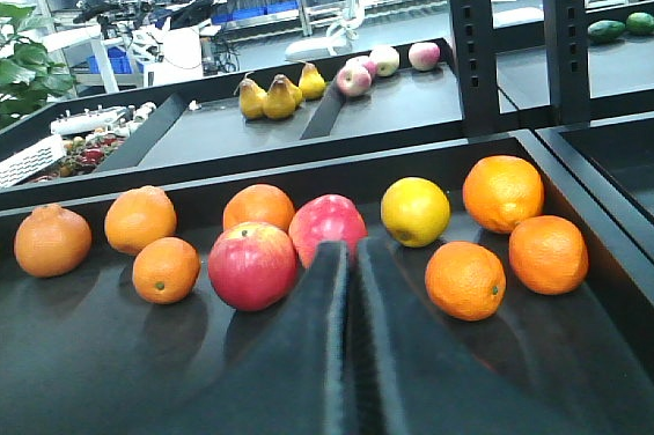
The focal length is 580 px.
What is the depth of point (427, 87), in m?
1.417
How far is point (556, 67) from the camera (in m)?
0.776
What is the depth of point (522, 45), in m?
1.661
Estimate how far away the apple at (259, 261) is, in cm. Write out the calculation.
Actual size ≈ 9.1 cm
Edge pixels: (212, 285), (292, 245)
Apparent size = √((292 - 212)² + (285 - 245)²) = 89 px
Depth = focal length × actual size / apparent size = 580 × 9.1 / 89 = 59.3 cm
